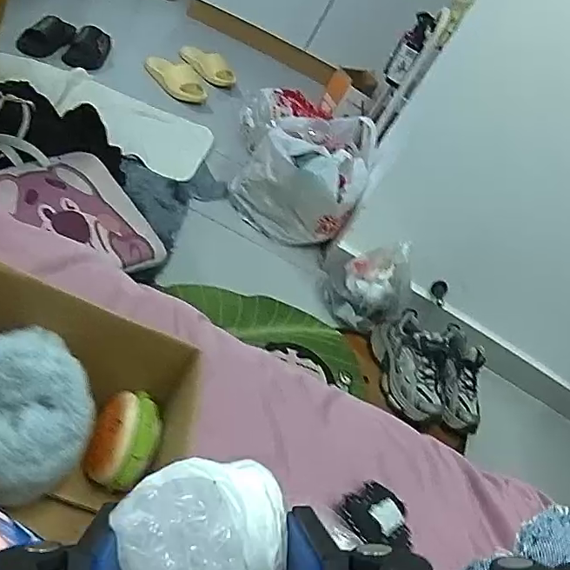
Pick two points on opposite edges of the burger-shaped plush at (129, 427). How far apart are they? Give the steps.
Actual span ≈ 6.2 cm
Edge pixels: (105, 490), (143, 392)
Span in pixels = √((143 - 105)² + (490 - 392)²) = 105 px
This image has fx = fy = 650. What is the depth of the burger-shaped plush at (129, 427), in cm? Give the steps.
Distance from the camera = focal length × actual span / span in pixels = 650 × 6.2 / 105 = 38.4 cm
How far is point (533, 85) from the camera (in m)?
1.10
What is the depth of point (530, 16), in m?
1.01
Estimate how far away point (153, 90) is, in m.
1.70
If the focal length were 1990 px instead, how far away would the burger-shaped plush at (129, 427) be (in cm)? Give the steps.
Distance from the camera = focal length × actual span / span in pixels = 1990 × 6.2 / 105 = 117.5 cm
